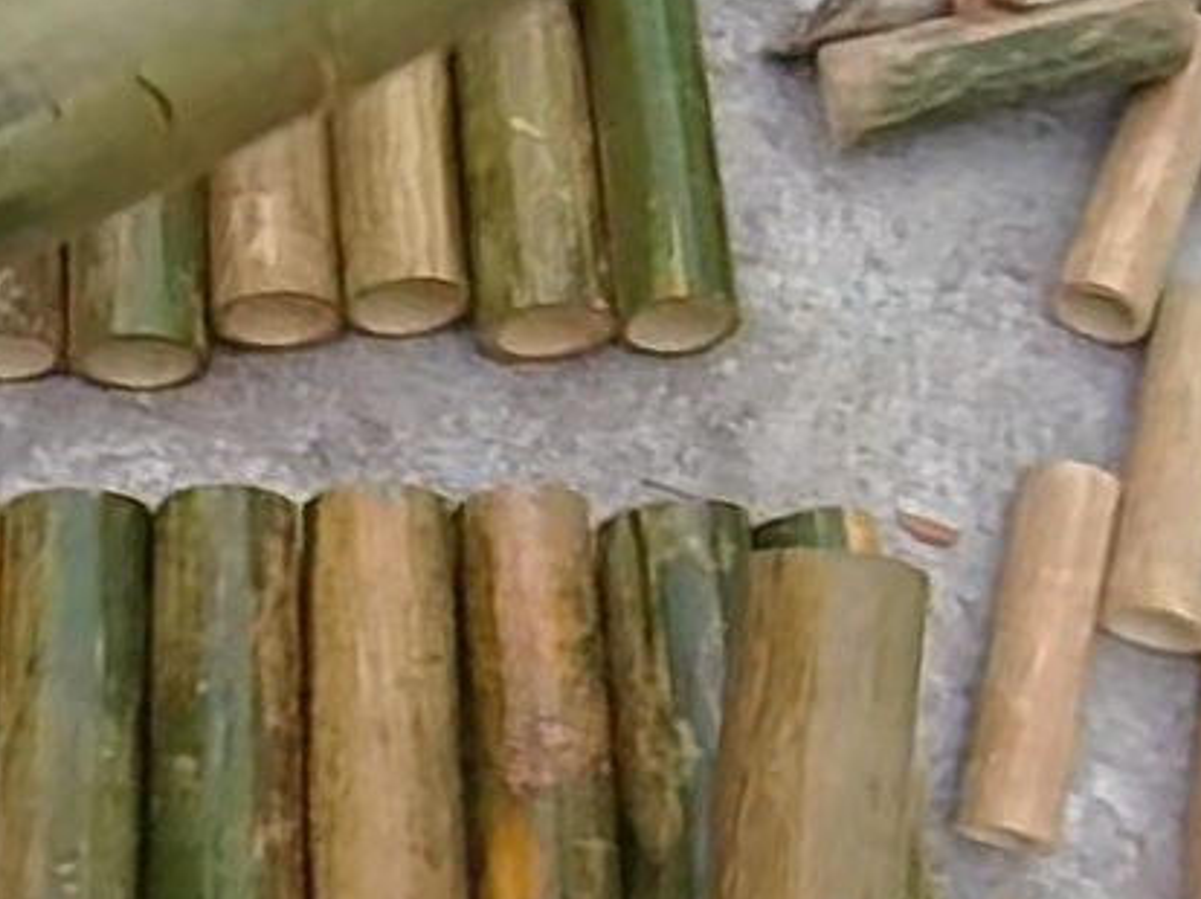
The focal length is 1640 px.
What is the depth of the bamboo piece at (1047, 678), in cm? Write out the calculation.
Edge pixels: (1074, 461), (997, 846)
Actual size ≈ 18.3 cm
Apparent size = √((1074 − 997)² + (846 − 461)²) = 393 px
Depth = focal length × actual size / apparent size = 1640 × 18.3 / 393 = 76.4 cm
